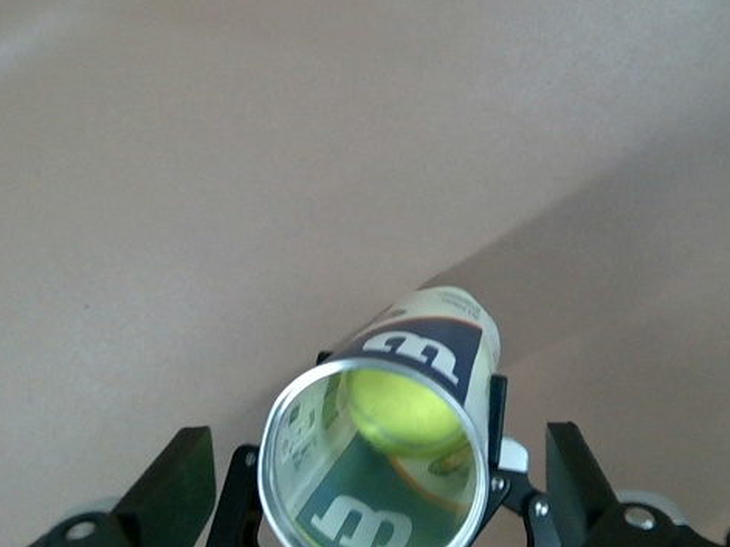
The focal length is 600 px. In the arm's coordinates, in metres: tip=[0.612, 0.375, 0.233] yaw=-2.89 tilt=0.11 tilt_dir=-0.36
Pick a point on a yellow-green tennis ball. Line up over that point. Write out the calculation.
Yellow-green tennis ball: pixel (405, 406)
Going straight down, the gripper lands at: (397, 391)
Error right in the picture ≈ 0.003 m
Error up in the picture ≈ -0.006 m
Picture right, in the arm's axes = (cos(yaw), sin(yaw)) = (cos(-2.89), sin(-2.89)) = (-0.969, -0.249)
Picture up, in the arm's axes = (-sin(yaw), cos(yaw)) = (0.249, -0.969)
Move = error right × picture right + error up × picture up = 0.003 × (-0.969, -0.249) + (-0.006) × (0.249, -0.969) = (-0.004, 0.005) m
Target = tip + move = (0.612, 0.375) + (-0.004, 0.005) = (0.608, 0.380) m
Distance to move = √((-0.004)² + 0.005²) = 0.006 m
Lined up before moving (within 0.02 m)? 0.006 < 0.02, so yes
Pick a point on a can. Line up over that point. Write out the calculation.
Can: pixel (375, 473)
Going straight down, the gripper lands at: (397, 391)
Error right in the picture ≈ -0.007 m
Error up in the picture ≈ -0.026 m
Picture right, in the arm's axes = (cos(yaw), sin(yaw)) = (cos(-2.89), sin(-2.89)) = (-0.969, -0.249)
Picture up, in the arm's axes = (-sin(yaw), cos(yaw)) = (0.249, -0.969)
Move = error right × picture right + error up × picture up = -0.007 × (-0.969, -0.249) + (-0.026) × (0.249, -0.969) = (0.000, 0.027) m
Target = tip + move = (0.612, 0.375) + (0.000, 0.027) = (0.612, 0.402) m
Distance to move = √(0.000² + 0.027²) = 0.027 m
Lined up before moving (within 0.02 m)? 0.027 ≥ 0.02, so no
